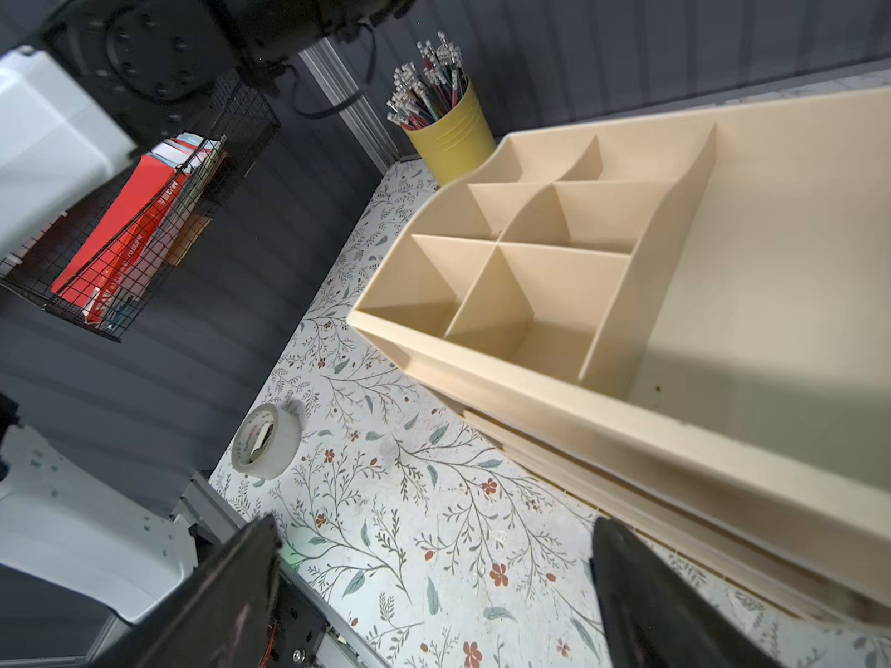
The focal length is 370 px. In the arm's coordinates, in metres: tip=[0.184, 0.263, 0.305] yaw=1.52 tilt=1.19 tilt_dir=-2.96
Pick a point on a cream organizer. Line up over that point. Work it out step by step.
Cream organizer: pixel (689, 298)
Going straight down, the gripper lands at: (622, 612)
Gap right in the image ≈ 0.087 m
Gap up in the image ≈ 0.096 m
Image right, in the arm's axes = (cos(yaw), sin(yaw)) = (cos(1.52), sin(1.52)) = (0.051, 0.999)
Image up, in the arm's axes = (-sin(yaw), cos(yaw)) = (-0.999, 0.051)
Move = gap right * image right + gap up * image up = 0.087 * (0.051, 0.999) + 0.096 * (-0.999, 0.051) = (-0.091, 0.092) m
Goal = tip + move = (0.184, 0.263) + (-0.091, 0.092) = (0.093, 0.355) m
Length of the move = sqrt((-0.091)^2 + 0.092^2) = 0.129 m
Lined up before moving (within 0.02 m)? 0.129 >= 0.02, so no
